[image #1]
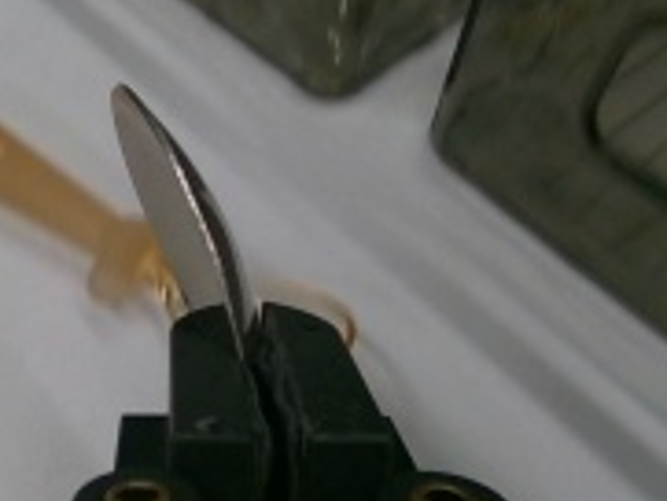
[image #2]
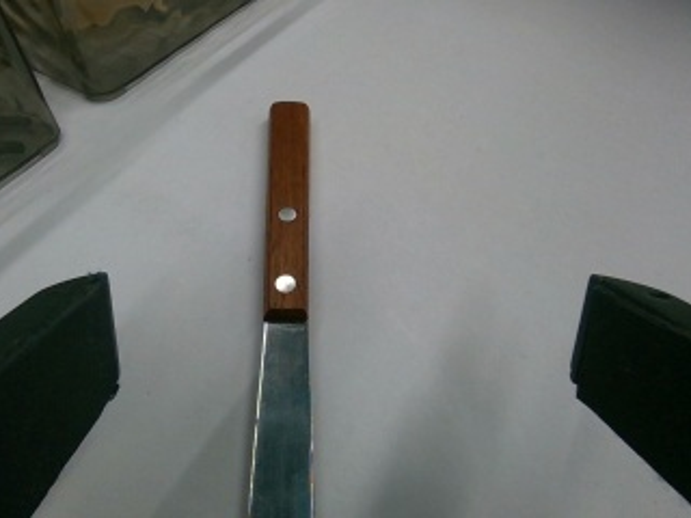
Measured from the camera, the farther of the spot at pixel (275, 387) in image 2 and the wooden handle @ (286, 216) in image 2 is the wooden handle @ (286, 216) in image 2.
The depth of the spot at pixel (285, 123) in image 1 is 207 mm.
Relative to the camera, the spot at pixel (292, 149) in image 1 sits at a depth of 203 mm.
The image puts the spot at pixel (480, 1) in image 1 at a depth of 168 mm.
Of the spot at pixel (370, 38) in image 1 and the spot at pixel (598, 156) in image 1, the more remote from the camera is the spot at pixel (370, 38) in image 1.
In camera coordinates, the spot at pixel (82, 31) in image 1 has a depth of 222 mm.
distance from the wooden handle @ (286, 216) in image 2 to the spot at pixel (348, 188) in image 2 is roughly 34 mm
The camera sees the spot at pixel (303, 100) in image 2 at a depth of 206 mm.
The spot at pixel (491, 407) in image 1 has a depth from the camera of 170 mm.
